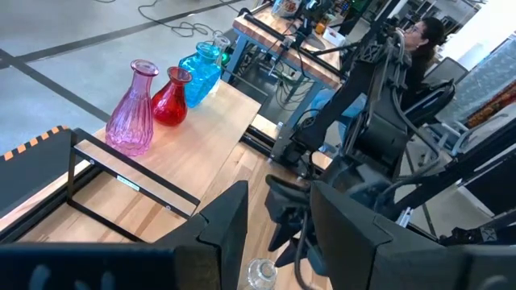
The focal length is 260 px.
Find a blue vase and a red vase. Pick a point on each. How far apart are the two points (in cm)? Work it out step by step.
Blue vase: at (199, 64), depth ≈ 50.4 cm
Red vase: at (169, 101), depth ≈ 46.7 cm
Difference in the image plane ≈ 9.1 cm
Depth difference = 50.4 − 46.7 = 3.7 cm
Total distance = √(difference in the image plane² + depth difference²) = √(9.1² + 3.7²) = 9.8 cm
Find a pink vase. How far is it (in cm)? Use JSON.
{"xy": [130, 131], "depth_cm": 38.9}
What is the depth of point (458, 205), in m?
3.229
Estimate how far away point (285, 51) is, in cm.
165.4
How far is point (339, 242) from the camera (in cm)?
7.9
